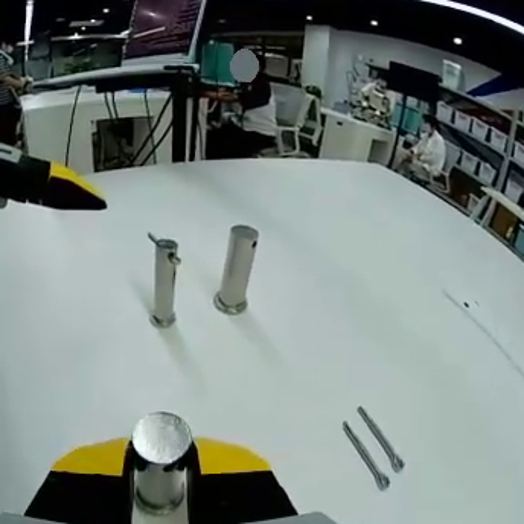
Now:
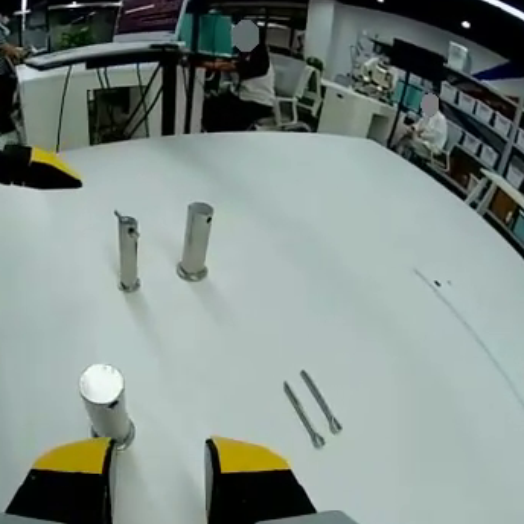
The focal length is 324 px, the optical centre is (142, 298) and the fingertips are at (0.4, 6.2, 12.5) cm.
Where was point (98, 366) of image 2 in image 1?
[153, 417]
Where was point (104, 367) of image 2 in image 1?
[162, 419]
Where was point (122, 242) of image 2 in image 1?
[158, 270]
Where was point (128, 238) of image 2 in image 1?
[167, 264]
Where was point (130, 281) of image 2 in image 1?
[165, 314]
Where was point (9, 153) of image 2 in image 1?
[25, 166]
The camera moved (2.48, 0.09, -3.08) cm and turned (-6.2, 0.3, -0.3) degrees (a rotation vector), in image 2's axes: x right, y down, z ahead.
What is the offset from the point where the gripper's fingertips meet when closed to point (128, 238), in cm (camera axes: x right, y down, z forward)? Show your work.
Match in image 1: (167, 264)
Lens distortion: small
With the camera's turn undone = (167, 264) rotated by (6.2, -0.3, 0.3) degrees = (166, 228)
Parallax in x = 166 - 128 = 38 px
Pixels from centre = 166 - 142 = 24 px
Depth = (focal length · move right - pixels from centre · move ahead) / parallax = (324 · 2.48 - 24 · (-3.08)) / 38 = (803.52 - (-73.92)) / 38 = 877.44 / 38 = 23.1 cm
Right of the camera = (x - centre x) · depth / focal length = (128 - 142) · 23.1 / 324 = -1.0 cm
Down from the camera = (y - centre y) · depth / focal length = (238 - 298) · 23.1 / 324 = -4.3 cm
Offset = (right, down, depth) - fingertips = (-1.0, -4.3, 23.1) - (0.4, 6.2, 12.5) = (-1.4, -10.5, 10.6) cm
Would the fingertips close on that exact spot? no
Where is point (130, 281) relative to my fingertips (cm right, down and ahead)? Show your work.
Match in image 1: (165, 314)
Lens distortion: small
With the camera's turn undone = (165, 314) rotated by (6.2, -0.3, 0.3) degrees = (163, 279)
Parallax in x = 163 - 130 = 33 px
Pixels from centre = 163 - 142 = 21 px
Depth = (focal length · move right - pixels from centre · move ahead) / parallax = (324 · 2.48 - 21 · (-3.08)) / 33 = (803.52 - (-64.68)) / 33 = 868.2 / 33 = 26.3 cm
Right of the camera = (x - centre x) · depth / focal length = (130 - 142) · 26.3 / 324 = -1.0 cm
Down from the camera = (y - centre y) · depth / focal length = (281 - 298) · 26.3 / 324 = -1.4 cm
Offset = (right, down, depth) - fingertips = (-1.0, -1.4, 26.3) - (0.4, 6.2, 12.5) = (-1.4, -7.6, 13.8) cm
Would the fingertips close on that exact spot? no
